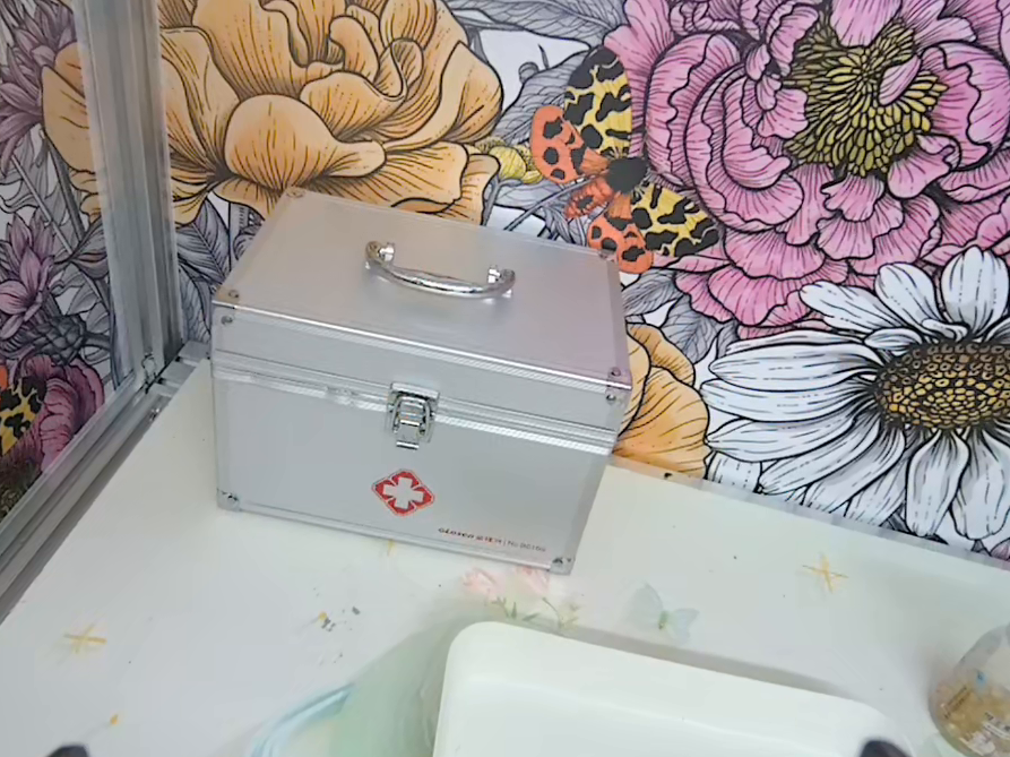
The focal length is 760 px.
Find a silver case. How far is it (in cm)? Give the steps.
Location: (336, 342)
Edges: (213, 338), (624, 419)
Span in the image = √((624 − 213)² + (419 − 338)²) = 419 px
Real span ≈ 24.9 cm
Depth = focal length × real span ÷ span in the image = 760 × 24.9 ÷ 419 = 45.2 cm
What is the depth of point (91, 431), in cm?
62.3
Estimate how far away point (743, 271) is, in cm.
55.7
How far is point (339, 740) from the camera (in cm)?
42.4
